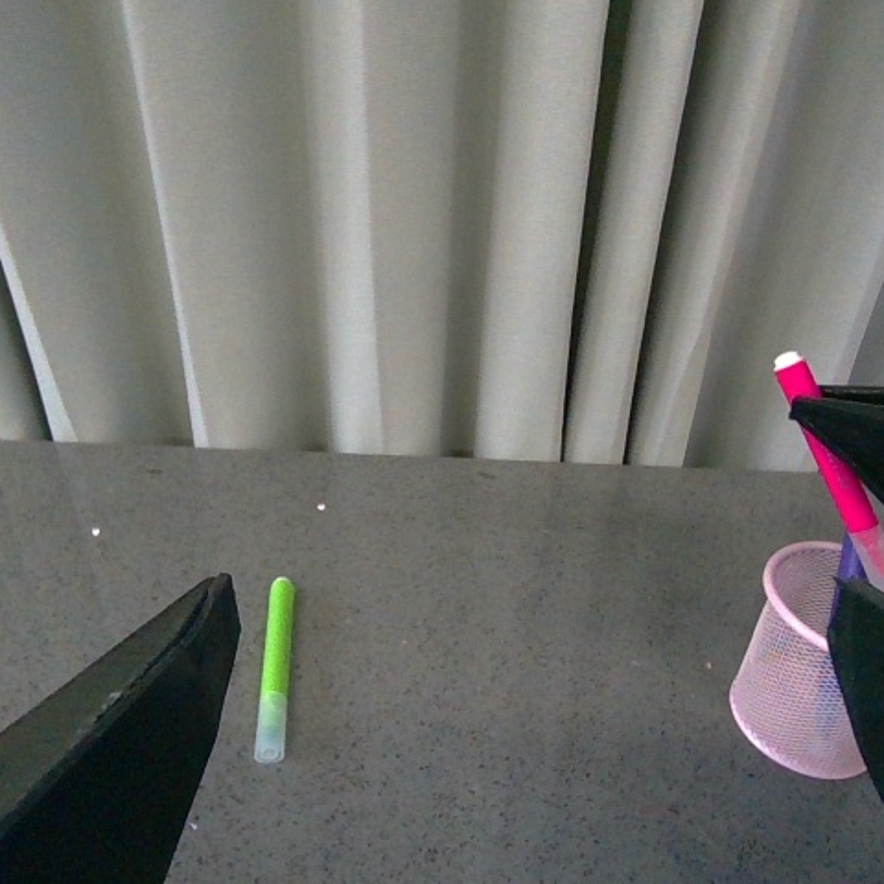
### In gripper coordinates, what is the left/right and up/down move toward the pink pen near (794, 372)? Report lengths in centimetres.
right 13.5 centimetres, down 5.8 centimetres

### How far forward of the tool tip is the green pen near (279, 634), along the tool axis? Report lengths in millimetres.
approx. 261 millimetres

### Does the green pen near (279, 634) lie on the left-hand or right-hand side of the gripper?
left

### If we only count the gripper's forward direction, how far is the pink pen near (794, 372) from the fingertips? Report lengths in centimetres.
approx. 21.2 centimetres

